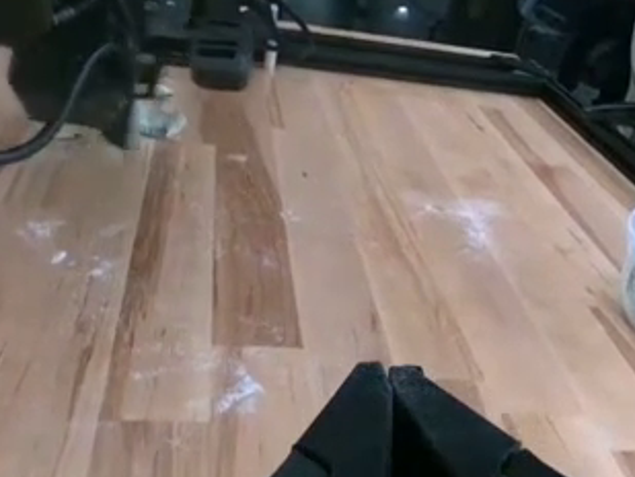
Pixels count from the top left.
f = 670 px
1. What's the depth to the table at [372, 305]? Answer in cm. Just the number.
36.4
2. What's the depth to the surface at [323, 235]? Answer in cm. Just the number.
42.0
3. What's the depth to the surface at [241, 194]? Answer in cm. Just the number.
45.1
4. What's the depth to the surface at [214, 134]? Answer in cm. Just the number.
52.9
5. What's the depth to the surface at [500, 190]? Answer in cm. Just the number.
52.4
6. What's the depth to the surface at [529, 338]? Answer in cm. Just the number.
36.0
